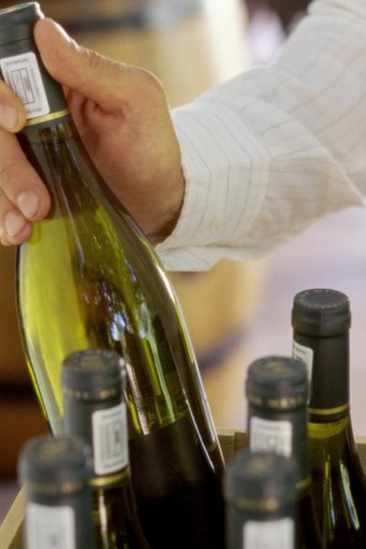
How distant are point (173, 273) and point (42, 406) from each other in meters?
1.15

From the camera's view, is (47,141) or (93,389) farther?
(47,141)

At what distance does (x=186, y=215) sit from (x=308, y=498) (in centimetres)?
27

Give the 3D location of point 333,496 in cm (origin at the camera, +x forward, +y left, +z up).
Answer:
(76, -9, -13)

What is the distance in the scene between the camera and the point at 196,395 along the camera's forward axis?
2.73 ft

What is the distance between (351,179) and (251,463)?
52cm

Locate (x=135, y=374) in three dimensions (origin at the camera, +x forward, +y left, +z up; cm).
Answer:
(81, 3, -6)

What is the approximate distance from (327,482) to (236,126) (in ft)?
0.96

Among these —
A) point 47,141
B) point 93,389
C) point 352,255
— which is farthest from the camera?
point 352,255

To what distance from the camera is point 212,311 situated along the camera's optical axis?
6.70ft

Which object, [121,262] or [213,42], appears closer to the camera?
[121,262]

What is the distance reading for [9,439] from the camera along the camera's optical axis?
2.14 metres

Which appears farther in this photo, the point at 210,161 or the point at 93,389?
the point at 210,161

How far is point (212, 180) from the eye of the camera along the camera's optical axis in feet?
2.95

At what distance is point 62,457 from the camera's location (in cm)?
50

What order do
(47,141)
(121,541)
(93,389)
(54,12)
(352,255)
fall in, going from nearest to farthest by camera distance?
1. (93,389)
2. (121,541)
3. (47,141)
4. (54,12)
5. (352,255)

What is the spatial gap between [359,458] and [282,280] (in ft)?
7.40

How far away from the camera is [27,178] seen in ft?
2.45

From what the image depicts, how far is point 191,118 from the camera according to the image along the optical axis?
912 mm

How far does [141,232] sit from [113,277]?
1.8 inches

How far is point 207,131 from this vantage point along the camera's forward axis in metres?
0.91

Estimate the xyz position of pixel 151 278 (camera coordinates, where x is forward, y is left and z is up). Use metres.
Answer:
(0.86, 0.02, 0.00)

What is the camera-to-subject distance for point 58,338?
2.77ft
